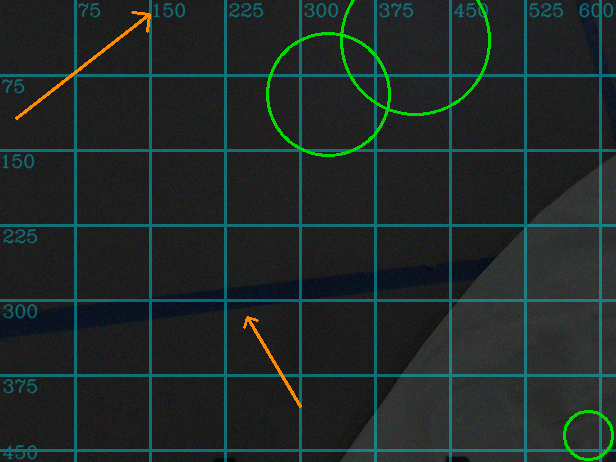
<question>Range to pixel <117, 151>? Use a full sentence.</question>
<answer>The camera's distance to pixel <117, 151> comes out to 21.1 cm.</answer>
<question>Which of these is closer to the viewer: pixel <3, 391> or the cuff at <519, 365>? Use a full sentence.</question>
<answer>When pixel <3, 391> and the cuff at <519, 365> are compared by distance to the camera, the closer is pixel <3, 391>.</answer>
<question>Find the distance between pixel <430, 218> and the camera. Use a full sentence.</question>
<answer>In this image, the depth of pixel <430, 218> is roughly 23.1 cm.</answer>
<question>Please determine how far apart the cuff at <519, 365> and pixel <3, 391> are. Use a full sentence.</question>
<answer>A string stretched from the cuff at <519, 365> to pixel <3, 391> would measure 23.0 cm.</answer>
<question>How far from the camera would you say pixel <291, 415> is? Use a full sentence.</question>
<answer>The distance between the lens and pixel <291, 415> is 19.9 cm.</answer>
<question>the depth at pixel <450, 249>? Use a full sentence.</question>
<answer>Along the camera's viewing axis, pixel <450, 249> is 22.9 cm out.</answer>
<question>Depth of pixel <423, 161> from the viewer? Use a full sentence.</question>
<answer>The depth of pixel <423, 161> is 23.7 cm.</answer>
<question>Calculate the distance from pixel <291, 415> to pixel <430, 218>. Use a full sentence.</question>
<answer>Measured in 3D, the distance from pixel <291, 415> to pixel <430, 218> is 11.8 cm.</answer>
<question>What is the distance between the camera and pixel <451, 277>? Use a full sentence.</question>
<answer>In camera coordinates, pixel <451, 277> has a depth of 22.7 cm.</answer>
